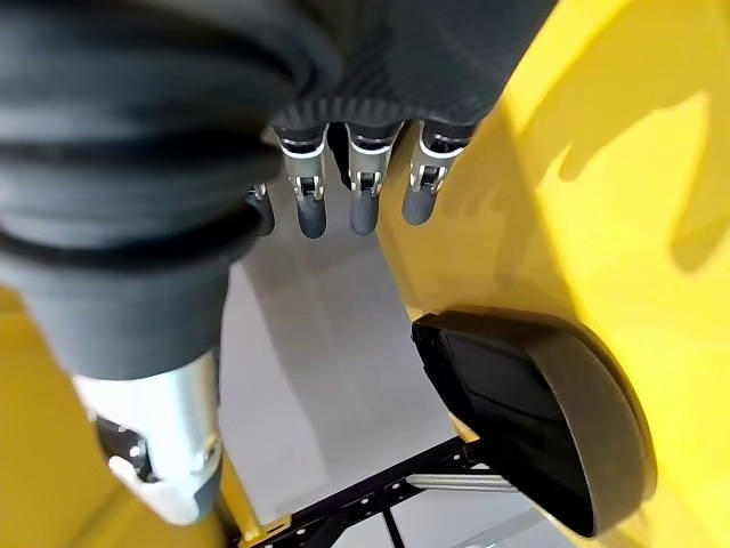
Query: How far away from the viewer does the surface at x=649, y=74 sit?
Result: It's roughly 14 cm from the lens.
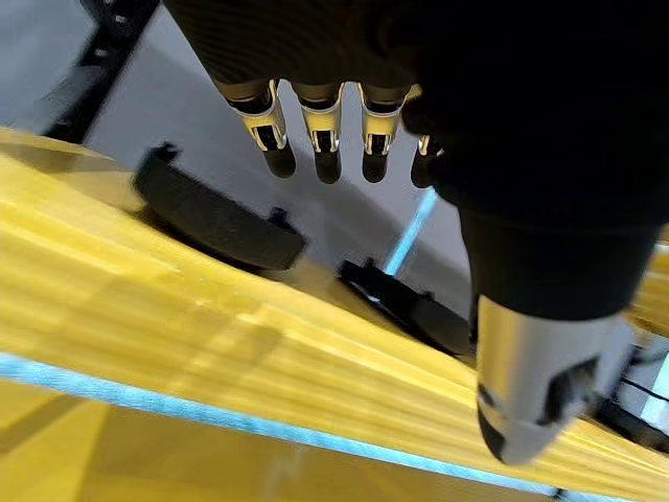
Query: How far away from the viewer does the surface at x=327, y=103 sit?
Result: It's roughly 17 cm from the lens.
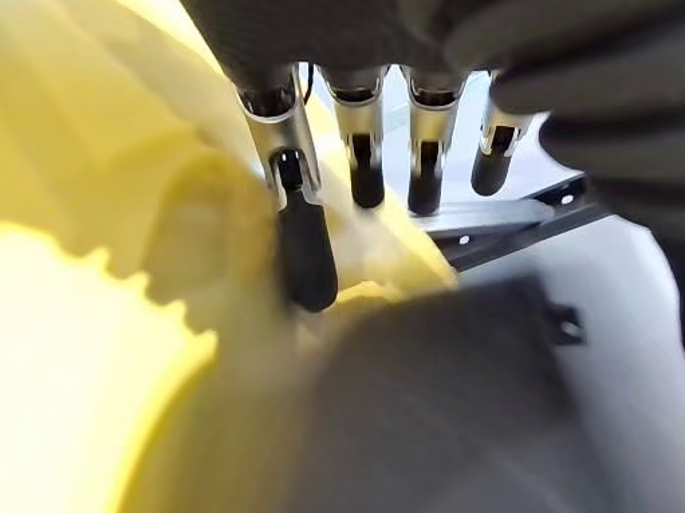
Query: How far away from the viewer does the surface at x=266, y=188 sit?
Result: It's roughly 18 cm from the lens.
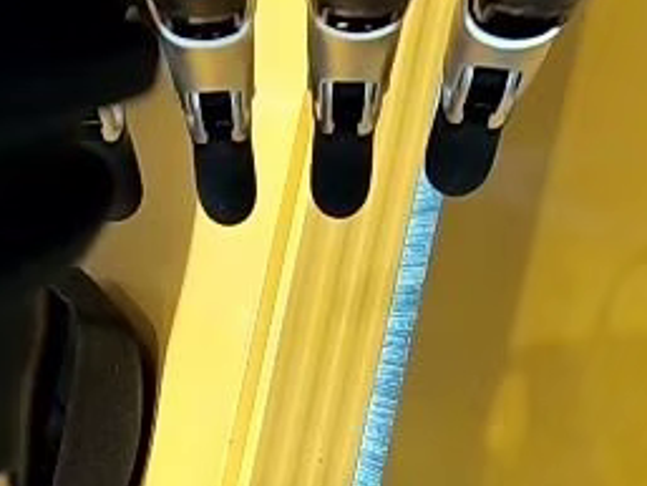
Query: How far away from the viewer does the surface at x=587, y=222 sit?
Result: It's roughly 64 cm from the lens.
